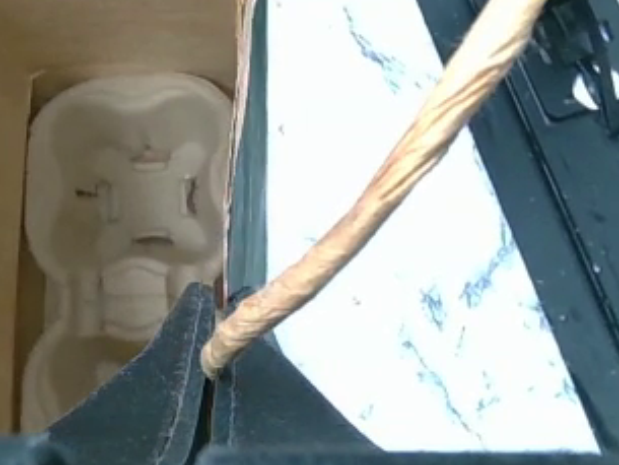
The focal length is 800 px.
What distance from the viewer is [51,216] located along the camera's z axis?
34.6cm

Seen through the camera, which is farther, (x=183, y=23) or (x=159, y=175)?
(x=159, y=175)

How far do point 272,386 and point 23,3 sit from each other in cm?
24.3

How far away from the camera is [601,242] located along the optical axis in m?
0.502

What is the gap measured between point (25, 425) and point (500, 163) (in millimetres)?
340

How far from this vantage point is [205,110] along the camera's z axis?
0.357m

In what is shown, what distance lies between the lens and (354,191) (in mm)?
539

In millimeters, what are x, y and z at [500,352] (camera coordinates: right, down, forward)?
(116, 73, 498)

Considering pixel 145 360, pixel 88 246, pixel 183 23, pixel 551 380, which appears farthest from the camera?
pixel 551 380

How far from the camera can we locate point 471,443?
490mm

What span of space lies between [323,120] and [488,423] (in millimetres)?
225

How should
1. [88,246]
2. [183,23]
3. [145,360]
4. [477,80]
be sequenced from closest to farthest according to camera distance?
[477,80] → [145,360] → [183,23] → [88,246]

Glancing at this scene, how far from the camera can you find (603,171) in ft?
1.672

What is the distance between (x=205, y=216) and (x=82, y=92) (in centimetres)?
7.9

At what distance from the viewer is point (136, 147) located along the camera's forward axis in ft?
1.166

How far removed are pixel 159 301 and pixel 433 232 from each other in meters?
0.228

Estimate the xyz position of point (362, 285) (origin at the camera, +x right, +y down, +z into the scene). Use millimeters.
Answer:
(34, 34, 524)

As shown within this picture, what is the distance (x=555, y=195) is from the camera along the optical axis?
0.517 metres

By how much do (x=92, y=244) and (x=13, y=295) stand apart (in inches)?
1.71

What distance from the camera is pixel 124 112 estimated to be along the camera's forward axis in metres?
0.354

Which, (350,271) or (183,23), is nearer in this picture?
(183,23)

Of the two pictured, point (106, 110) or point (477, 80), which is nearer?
point (477, 80)

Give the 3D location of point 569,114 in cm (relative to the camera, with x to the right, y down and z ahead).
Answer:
(16.6, -7.6, 51.9)
